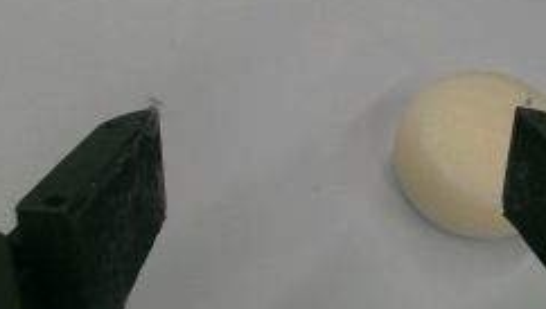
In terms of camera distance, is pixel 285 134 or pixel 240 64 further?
pixel 240 64

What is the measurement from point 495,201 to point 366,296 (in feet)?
0.194

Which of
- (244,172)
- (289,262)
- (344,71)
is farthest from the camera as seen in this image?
(344,71)

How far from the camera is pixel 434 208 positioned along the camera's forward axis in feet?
0.618

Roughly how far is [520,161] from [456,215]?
9.3 centimetres

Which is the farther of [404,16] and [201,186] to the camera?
[404,16]

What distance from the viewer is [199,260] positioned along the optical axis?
0.198 meters

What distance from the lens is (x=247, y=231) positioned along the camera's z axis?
20.4 cm

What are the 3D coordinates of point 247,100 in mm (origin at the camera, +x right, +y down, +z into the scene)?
(-13, -27, 238)

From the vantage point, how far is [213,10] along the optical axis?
27.0cm

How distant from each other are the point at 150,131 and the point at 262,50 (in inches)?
6.68

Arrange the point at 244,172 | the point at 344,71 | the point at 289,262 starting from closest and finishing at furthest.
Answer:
the point at 289,262 → the point at 244,172 → the point at 344,71

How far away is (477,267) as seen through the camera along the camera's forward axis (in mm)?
194

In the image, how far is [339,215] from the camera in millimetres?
206

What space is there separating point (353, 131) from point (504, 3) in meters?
0.128

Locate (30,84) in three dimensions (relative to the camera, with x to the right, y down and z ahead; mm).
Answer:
(-122, -35, 246)

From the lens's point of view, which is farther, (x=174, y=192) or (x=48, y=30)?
(x=48, y=30)

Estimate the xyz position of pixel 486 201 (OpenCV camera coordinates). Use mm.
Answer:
(77, 17, 176)

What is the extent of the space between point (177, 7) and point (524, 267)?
21.4 cm

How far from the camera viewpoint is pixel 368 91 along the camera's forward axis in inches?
9.41

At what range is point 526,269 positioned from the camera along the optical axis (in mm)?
193

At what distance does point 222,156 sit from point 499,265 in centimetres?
12.3

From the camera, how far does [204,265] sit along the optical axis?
19.7 centimetres
